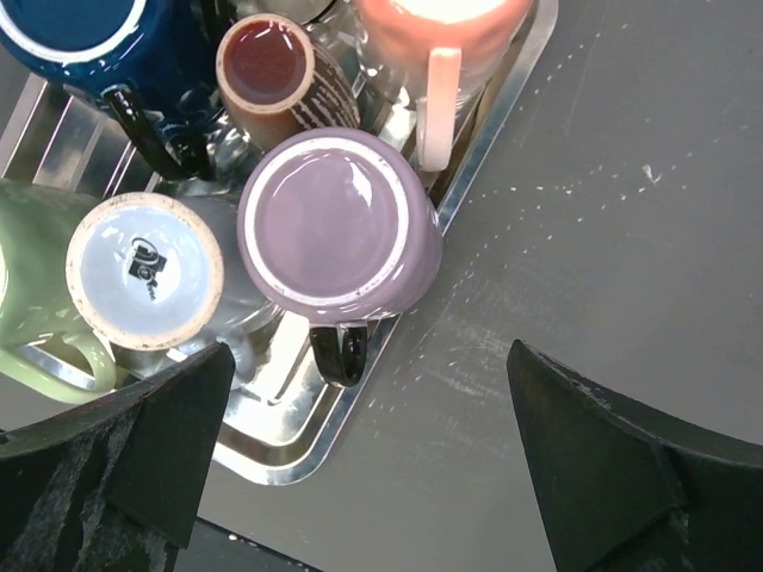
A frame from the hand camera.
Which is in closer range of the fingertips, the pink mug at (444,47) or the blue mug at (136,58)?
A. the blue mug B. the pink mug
B. the pink mug
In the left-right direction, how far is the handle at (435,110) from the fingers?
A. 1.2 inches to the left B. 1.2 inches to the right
B. 1.2 inches to the right
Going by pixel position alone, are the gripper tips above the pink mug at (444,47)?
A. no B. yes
A. no
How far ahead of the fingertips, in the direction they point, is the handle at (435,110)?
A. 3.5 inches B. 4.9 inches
B. 4.9 inches
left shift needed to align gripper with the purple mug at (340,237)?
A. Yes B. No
A. Yes
